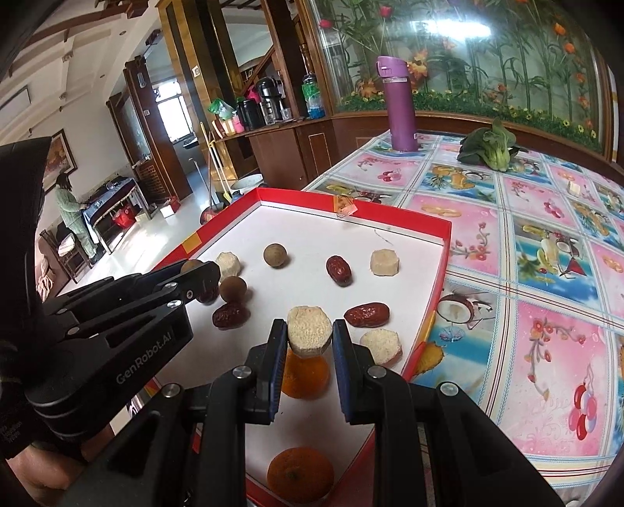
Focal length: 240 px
Prompt: Camera-to-spot at pixel (339,425) range? (Unit: centimeters) Leave out the unit.
Response: 12

Prompt: From the camera's point of view, is the spot at pixel (219,124) or the spot at pixel (140,174) farther away?
Response: spot at pixel (140,174)

Prompt: Is the spot at pixel (138,201) or is the spot at pixel (225,134) the farther one from the camera?
Response: spot at pixel (138,201)

Prompt: How far apart, point to point, are the spot at pixel (270,75) and the spot at pixel (138,201)? (Unit: centimeters) Leave out the unit.
Response: 287

Prompt: For this image, determine the depth of the spot at pixel (260,152). (Unit: centimeters) Leave out the unit.
Response: 156

Prompt: I need the actual distance from the spot at pixel (260,152) to the spot at pixel (225,134), not the on-screen one. (Unit: centimeters) Leave out the unit.
Response: 44

